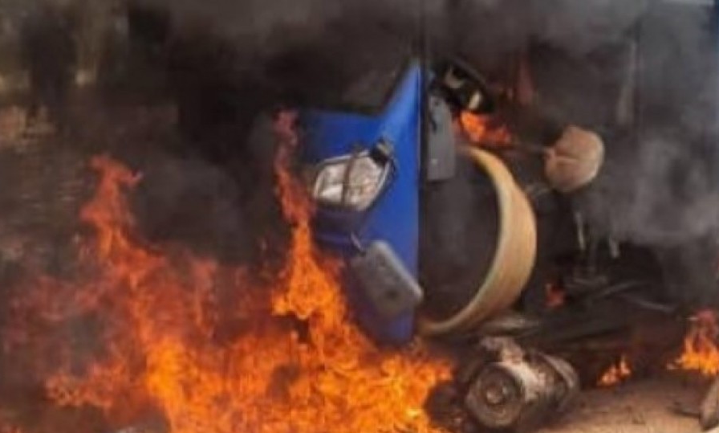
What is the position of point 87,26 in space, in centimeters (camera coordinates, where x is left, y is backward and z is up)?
(152, -891, 107)

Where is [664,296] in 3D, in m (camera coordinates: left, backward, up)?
(-1.34, -6.96, -0.35)

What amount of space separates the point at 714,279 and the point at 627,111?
0.86 m

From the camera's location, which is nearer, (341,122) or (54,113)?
(341,122)

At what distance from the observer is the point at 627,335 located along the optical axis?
278 inches

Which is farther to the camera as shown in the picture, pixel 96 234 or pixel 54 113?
pixel 54 113

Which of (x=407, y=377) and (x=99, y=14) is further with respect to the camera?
(x=99, y=14)

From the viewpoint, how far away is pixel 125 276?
651 centimetres

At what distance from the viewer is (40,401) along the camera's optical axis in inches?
257

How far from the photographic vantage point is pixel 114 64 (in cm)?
762

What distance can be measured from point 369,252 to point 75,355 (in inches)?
57.2

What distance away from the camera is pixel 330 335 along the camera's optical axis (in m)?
6.21

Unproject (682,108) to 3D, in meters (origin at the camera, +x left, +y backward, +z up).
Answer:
(-1.37, -6.75, 0.46)

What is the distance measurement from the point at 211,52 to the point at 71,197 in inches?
75.1

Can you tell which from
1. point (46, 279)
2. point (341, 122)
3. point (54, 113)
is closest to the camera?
point (341, 122)

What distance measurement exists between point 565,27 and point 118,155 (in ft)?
6.60

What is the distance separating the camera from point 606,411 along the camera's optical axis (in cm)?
671

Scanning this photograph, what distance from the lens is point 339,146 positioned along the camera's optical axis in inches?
241

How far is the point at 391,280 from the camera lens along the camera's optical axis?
19.4 feet

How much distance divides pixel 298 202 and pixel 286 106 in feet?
1.55

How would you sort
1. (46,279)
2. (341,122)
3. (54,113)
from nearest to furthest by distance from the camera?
(341,122) → (46,279) → (54,113)

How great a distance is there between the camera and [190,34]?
6.80 m

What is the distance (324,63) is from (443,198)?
2.38 feet
